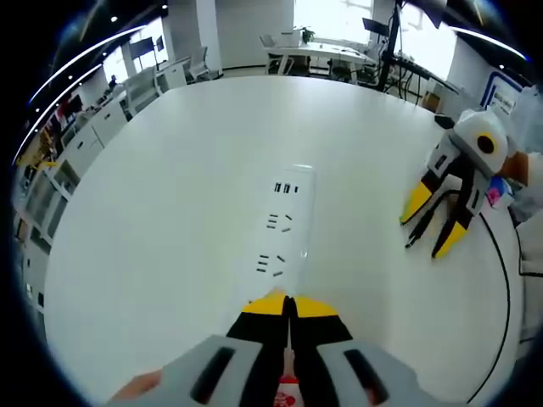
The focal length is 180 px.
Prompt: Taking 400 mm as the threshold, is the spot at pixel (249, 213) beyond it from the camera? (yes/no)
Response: no

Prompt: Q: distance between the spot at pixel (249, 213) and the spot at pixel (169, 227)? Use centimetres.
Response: 9.3 cm

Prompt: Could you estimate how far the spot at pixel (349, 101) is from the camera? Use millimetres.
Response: 341 mm

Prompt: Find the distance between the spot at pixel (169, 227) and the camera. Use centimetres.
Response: 17.0 cm

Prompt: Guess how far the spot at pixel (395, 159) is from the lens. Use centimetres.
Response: 22.7 cm

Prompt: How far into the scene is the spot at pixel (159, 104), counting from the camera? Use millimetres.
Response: 414 mm

